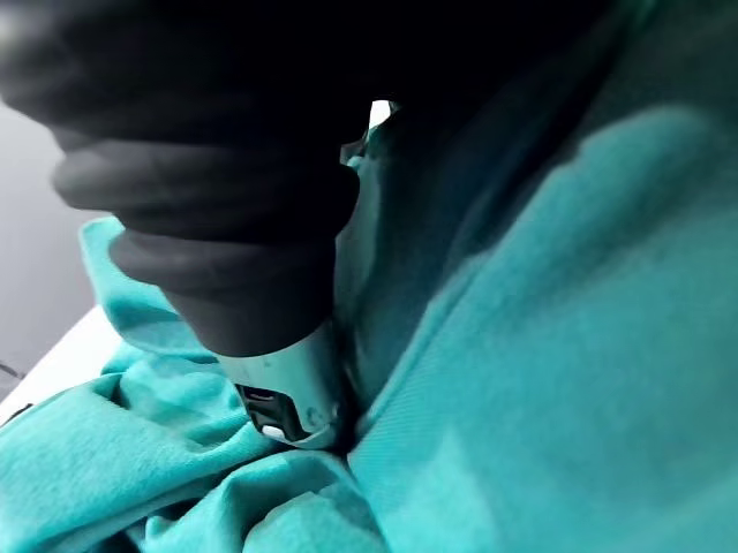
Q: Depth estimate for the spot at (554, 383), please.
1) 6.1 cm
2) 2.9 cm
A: 1) 6.1 cm
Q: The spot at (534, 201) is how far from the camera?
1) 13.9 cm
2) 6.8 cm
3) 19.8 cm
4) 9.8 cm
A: 2) 6.8 cm
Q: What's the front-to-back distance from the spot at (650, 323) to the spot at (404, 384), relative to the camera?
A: 2.1 cm.
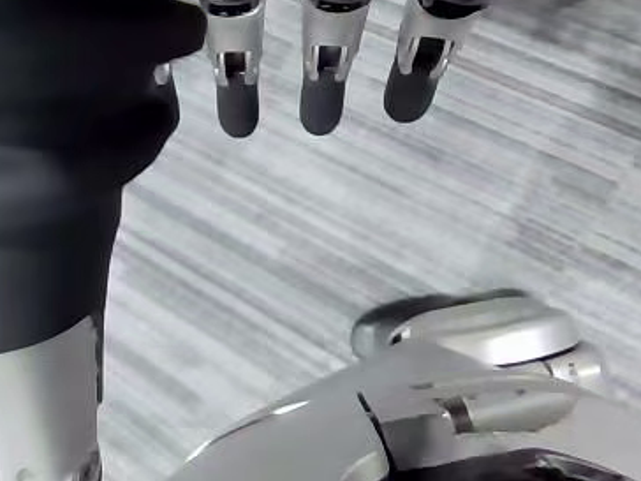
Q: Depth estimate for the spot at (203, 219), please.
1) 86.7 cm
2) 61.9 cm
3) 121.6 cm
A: 2) 61.9 cm
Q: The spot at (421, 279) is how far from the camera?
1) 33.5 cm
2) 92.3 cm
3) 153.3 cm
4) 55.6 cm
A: 4) 55.6 cm
